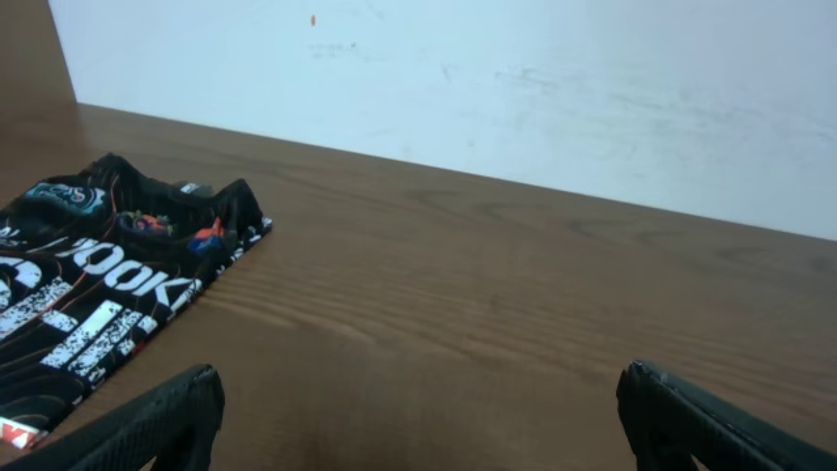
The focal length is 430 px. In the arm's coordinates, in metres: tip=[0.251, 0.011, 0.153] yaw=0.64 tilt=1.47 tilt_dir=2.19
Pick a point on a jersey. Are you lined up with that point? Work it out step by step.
Jersey: at (106, 280)
Going straight down, the gripper lands: below the image
Offset right in the image ≈ -0.202 m
Offset up in the image ≈ 0.173 m
Image right, in the arm's axes = (cos(yaw), sin(yaw)) = (cos(0.64), sin(0.64)) = (0.802, 0.597)
Image up, in the arm's axes = (-sin(yaw), cos(yaw)) = (-0.597, 0.802)
Move = offset right × image right + offset up × image up = -0.202 × (0.802, 0.597) + 0.173 × (-0.597, 0.802) = (-0.265, 0.018) m
Goal = tip + move = (0.251, 0.011) + (-0.265, 0.018) = (-0.014, 0.029) m
Distance to move = √((-0.265)² + 0.018²) = 0.266 m
Lined up (within 0.02 m)? 0.266 ≥ 0.02, so no
